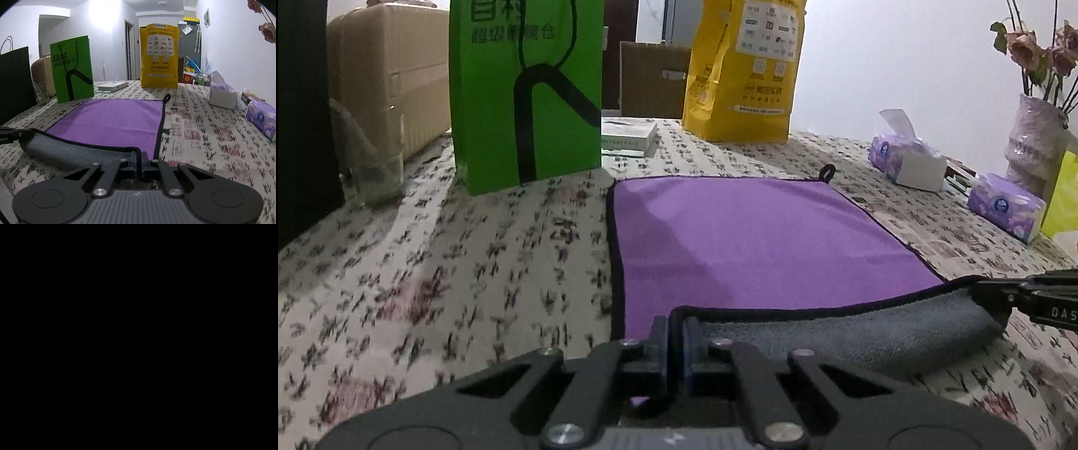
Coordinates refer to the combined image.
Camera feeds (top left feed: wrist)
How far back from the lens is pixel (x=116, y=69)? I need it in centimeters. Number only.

293.7

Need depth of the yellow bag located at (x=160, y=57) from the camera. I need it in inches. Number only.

19.6

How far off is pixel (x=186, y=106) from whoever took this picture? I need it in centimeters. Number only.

38.7

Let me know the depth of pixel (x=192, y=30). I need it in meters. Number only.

2.236

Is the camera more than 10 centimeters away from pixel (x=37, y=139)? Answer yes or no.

Yes

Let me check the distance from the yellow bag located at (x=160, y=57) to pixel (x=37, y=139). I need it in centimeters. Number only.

53.0

